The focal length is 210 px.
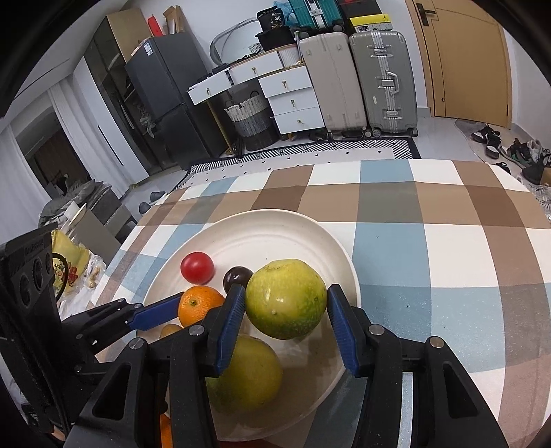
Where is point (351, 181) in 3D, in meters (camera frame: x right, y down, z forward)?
(0.077, -0.067, 0.235)

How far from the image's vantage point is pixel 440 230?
15.1 cm

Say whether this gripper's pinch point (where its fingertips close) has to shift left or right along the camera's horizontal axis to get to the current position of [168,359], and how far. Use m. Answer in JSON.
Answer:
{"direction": "left", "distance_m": 0.046}

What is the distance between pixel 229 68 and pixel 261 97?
366 mm

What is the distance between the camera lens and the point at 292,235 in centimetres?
18.7

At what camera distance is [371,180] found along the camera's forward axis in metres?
0.23

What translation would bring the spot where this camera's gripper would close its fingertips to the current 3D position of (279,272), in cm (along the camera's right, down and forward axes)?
(-0.4, -1.9, -2.1)

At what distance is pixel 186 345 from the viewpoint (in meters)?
0.07

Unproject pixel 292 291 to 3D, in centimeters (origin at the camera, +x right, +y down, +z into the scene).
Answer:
(0.3, 2.6, 10.1)

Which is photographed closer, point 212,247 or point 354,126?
point 212,247

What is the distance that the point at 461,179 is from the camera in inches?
7.03

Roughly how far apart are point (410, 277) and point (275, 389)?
0.396ft

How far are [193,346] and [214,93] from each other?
1.77m

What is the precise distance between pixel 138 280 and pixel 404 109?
1.53 meters

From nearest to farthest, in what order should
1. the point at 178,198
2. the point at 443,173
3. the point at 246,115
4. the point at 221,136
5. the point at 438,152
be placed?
1. the point at 443,173
2. the point at 178,198
3. the point at 438,152
4. the point at 246,115
5. the point at 221,136

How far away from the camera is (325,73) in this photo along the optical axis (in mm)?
1036

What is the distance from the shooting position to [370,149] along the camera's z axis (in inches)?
46.56

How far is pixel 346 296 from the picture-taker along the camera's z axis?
0.419ft

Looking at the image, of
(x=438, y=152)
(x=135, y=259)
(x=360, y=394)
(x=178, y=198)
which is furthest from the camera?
(x=438, y=152)

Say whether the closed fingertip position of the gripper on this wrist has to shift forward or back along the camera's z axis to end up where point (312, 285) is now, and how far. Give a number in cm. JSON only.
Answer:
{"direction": "back", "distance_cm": 2.2}

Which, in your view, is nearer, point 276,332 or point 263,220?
point 276,332

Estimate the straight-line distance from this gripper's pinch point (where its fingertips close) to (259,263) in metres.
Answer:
0.07

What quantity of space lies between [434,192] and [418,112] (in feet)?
6.21

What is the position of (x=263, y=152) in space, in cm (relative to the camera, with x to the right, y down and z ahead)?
(-18.6, -71.0, 164.4)

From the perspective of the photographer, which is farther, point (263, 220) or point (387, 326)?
point (263, 220)

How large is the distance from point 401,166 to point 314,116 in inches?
53.58

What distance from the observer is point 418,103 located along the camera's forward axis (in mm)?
1326
